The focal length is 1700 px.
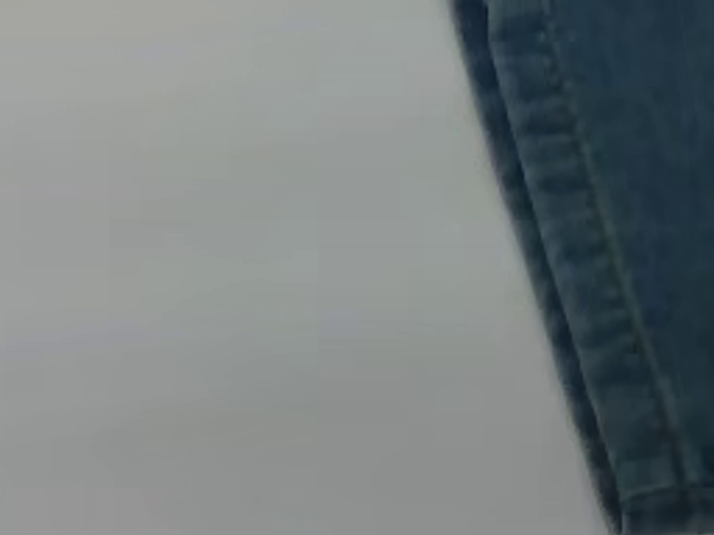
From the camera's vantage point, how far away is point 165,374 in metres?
0.43

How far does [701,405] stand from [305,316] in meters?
0.10

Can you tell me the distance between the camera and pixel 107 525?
16.14 inches

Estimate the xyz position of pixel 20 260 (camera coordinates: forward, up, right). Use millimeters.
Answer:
(452, 2, -86)

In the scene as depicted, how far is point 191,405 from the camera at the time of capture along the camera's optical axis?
42.6 centimetres

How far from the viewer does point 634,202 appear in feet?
1.45

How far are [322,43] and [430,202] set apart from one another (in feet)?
0.20

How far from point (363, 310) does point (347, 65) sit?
0.08m

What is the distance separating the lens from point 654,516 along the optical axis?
399mm

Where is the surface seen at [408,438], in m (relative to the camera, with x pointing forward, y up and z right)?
(0.417, -0.042, 0.013)

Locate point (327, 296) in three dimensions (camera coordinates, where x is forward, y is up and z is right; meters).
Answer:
(0.441, -0.008, -0.008)

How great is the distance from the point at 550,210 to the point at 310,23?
3.72 inches

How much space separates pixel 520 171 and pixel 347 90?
0.184 feet

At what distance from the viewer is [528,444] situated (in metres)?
0.41

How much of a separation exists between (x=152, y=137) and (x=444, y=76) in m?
0.08

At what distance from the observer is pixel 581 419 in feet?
1.36

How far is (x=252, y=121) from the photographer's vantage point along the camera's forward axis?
472 mm

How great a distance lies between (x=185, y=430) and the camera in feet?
1.39
